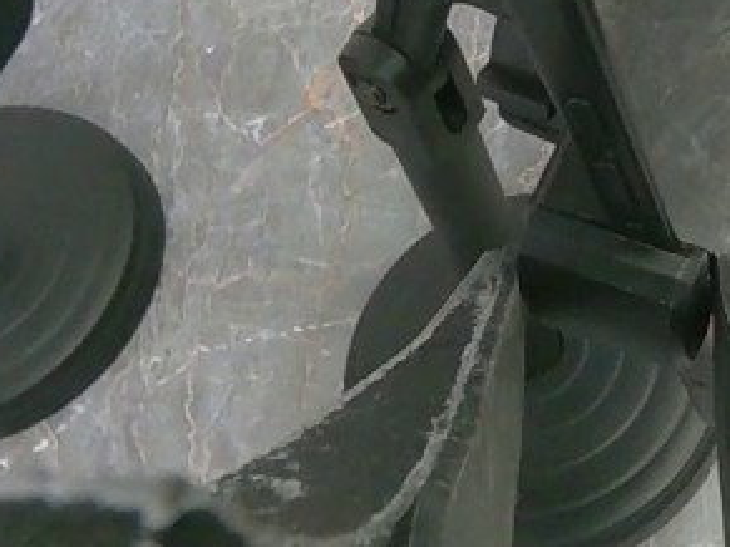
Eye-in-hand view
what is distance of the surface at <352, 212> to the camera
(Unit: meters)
Depth: 0.366 m.
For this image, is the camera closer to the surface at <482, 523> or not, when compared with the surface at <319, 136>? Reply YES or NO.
YES
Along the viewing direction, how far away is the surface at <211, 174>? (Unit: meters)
It's roughly 0.387 m from the lens.
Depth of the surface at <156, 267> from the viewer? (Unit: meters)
It's roughly 0.376 m from the lens.
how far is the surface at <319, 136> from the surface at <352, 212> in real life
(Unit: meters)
It comes to 0.032 m.
